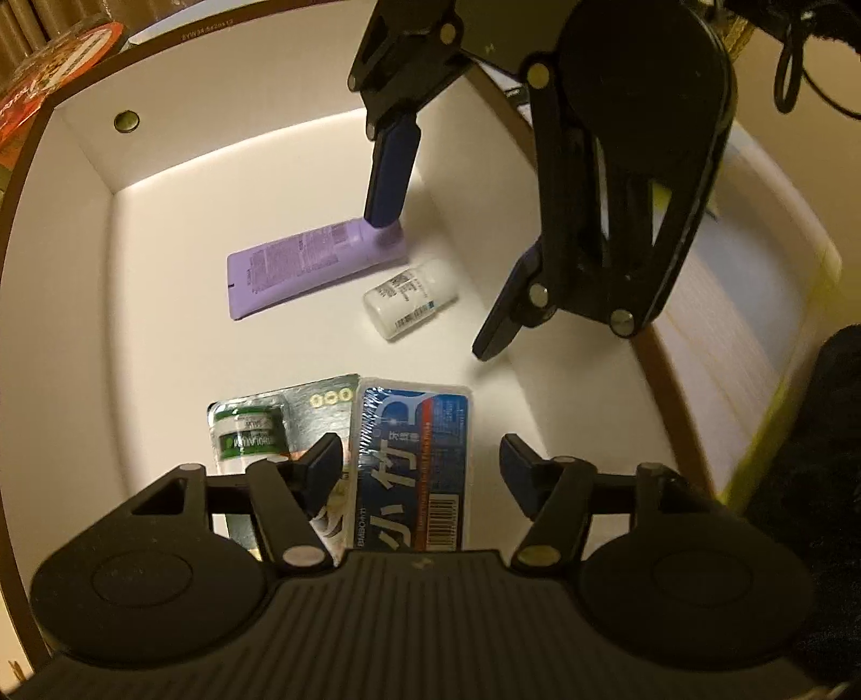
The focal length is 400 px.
Sweeping your eyes across from the right edge, would the round metal fitting be seen before or after the midpoint?
Answer: After.
Should a gripper that must stay clear of the purple tube avoid moving left from the round metal fitting, as seen by the camera?
Answer: No.
